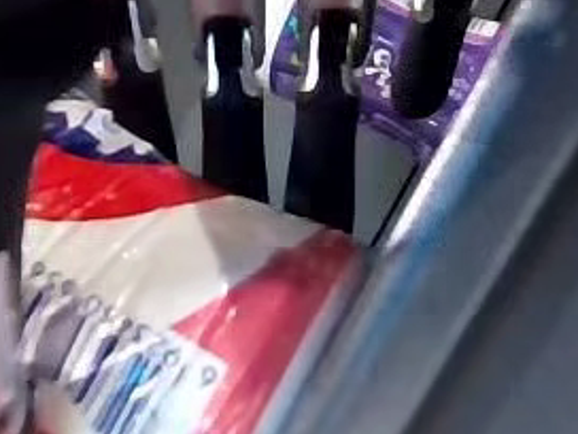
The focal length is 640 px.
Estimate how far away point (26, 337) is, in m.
0.10
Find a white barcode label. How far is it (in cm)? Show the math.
Position in the image: (141, 384)
Endpoints: (67, 358), (196, 433)
Apparent size = sqrt((196 - 67)^2 + (433 - 358)^2) = 149 px
True size: about 2.2 cm
Distance = focal length * true size / apparent size = 640 * 2.2 / 149 = 9.4 cm
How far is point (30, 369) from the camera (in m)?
0.10
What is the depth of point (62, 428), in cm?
9.6
